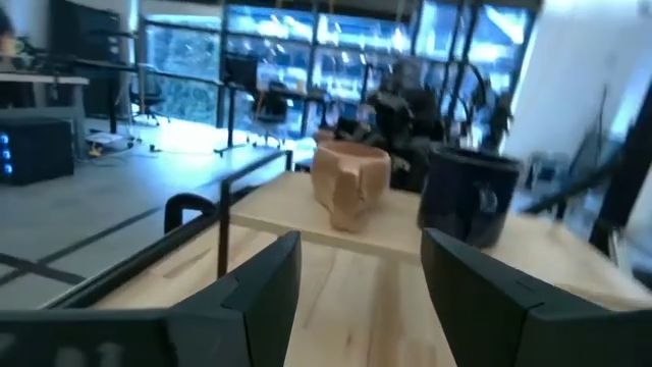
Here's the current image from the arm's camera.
**Question:** Depth estimate for the wooden cup @ (348, 181), please. (in centimetres) No need to be exact. Format: JSON
**Answer:** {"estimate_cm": 30}

**Question:** depth of the navy mug @ (469, 194)
(in centimetres) No need to be exact. Format: JSON
**Answer:** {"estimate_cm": 31}

**Question:** How far off is the wooden cup @ (348, 181) from the point at (58, 37)? (in centimetres) No need to be exact. Format: JSON
**Answer:** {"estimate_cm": 409}

**Question:** How far does the camera sit from the point at (331, 68)? (in centimetres) No need to be exact. Format: JSON
**Answer:** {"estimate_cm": 398}

**Question:** Of the two, the point at (48, 297) and the point at (209, 107), which is closest to the camera? Format: JSON
**Answer:** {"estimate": "point at (48, 297)"}

